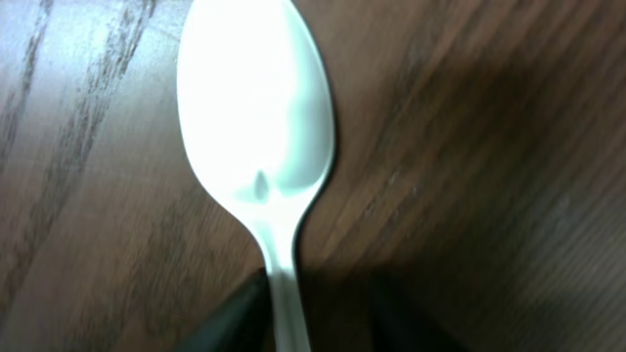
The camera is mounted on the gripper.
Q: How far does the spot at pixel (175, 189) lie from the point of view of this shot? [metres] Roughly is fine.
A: Its depth is about 0.09 metres.
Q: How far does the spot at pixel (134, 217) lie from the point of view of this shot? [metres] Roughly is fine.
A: Its depth is about 0.09 metres.
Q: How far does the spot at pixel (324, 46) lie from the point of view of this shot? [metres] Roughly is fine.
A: Its depth is about 0.08 metres.
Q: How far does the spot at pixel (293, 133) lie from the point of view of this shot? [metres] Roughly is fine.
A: Its depth is about 0.08 metres.
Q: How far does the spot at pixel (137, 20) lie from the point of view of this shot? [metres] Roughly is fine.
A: Its depth is about 0.07 metres.
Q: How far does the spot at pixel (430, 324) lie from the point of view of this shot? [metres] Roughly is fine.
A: Its depth is about 0.06 metres.
